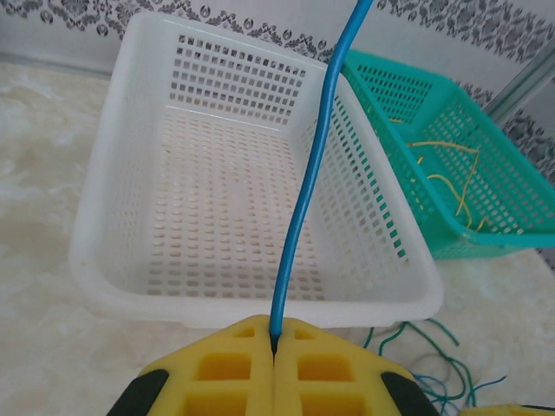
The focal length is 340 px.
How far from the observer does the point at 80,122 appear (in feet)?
1.231

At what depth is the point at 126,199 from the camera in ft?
0.886

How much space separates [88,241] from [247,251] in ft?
0.576

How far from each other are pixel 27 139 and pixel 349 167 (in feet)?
1.085

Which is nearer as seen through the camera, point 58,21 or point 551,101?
point 58,21

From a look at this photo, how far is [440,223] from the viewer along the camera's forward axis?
346 millimetres

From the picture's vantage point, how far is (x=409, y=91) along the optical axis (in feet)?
1.945

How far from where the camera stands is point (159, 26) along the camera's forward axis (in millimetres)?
358

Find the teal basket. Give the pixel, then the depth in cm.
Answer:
[486, 244], 32.9 cm

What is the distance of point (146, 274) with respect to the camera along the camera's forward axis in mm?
291

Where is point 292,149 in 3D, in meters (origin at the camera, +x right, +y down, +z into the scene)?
(0.028, -0.083, 0.462)

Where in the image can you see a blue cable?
(300,208)

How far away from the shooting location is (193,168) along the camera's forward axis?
385mm

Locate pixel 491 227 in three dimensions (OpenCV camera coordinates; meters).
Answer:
(0.336, 0.025, 0.517)

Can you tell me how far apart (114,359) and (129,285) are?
0.180 ft

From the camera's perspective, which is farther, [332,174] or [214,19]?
[214,19]

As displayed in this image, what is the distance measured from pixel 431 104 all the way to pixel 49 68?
23.70 inches

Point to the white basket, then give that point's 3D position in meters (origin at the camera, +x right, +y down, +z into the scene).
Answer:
(113,217), at (-0.106, 0.004, 0.227)

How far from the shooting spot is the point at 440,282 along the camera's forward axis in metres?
0.268

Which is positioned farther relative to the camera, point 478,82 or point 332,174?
point 478,82
